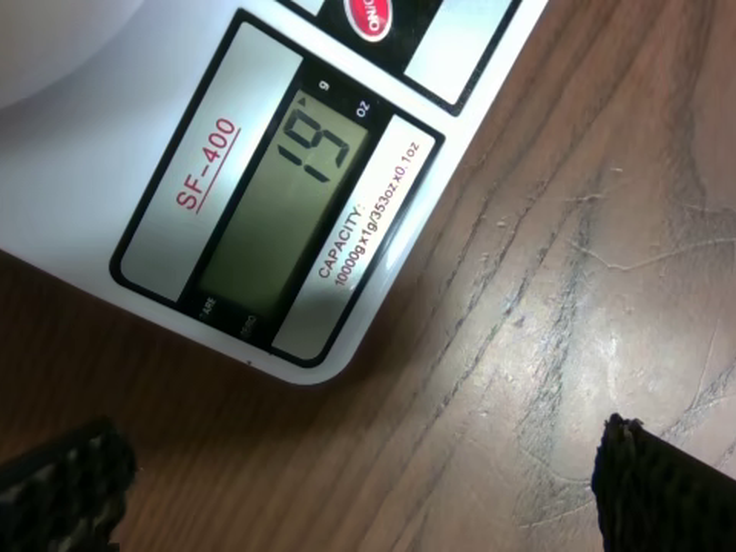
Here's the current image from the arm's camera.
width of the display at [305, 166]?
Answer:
20 mm
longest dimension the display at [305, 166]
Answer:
53 mm
